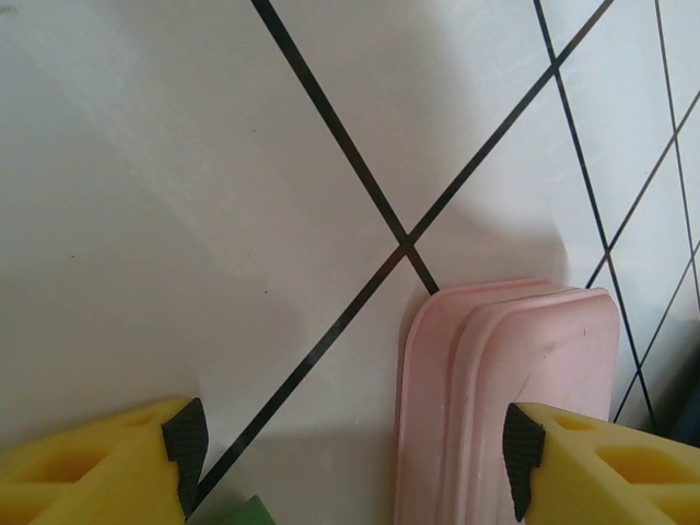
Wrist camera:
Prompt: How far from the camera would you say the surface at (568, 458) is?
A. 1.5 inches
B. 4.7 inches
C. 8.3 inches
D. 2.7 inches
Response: D

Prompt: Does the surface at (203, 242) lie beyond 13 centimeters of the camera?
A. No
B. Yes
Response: A

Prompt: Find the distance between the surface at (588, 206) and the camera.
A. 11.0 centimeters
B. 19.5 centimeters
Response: B

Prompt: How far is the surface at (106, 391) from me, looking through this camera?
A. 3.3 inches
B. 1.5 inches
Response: A

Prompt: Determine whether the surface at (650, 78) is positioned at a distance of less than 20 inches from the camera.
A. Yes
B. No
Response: A

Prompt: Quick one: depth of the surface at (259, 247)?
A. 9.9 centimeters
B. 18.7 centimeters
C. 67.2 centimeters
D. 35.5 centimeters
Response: A

